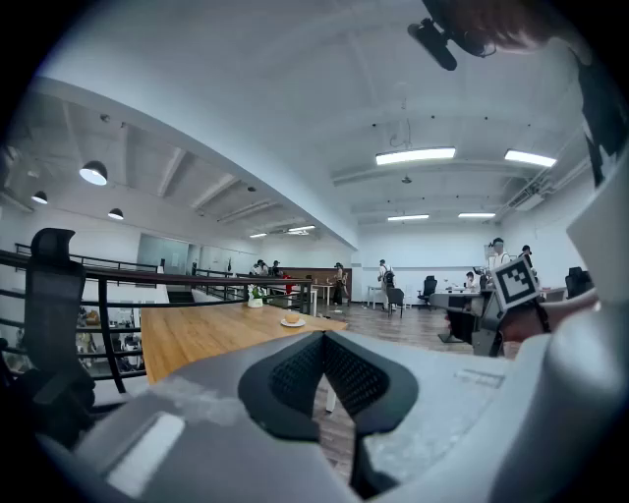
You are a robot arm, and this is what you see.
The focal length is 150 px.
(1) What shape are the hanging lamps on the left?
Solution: Dome-shaped
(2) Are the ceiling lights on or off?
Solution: On
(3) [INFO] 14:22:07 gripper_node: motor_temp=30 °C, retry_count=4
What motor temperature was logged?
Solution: 30 °C
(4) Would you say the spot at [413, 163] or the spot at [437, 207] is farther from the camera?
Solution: the spot at [437, 207]
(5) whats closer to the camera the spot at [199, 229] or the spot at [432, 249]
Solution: the spot at [432, 249]
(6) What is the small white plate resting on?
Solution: The wooden table
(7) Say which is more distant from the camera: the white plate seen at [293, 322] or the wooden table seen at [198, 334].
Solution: the white plate
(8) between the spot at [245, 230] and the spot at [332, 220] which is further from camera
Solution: the spot at [245, 230]
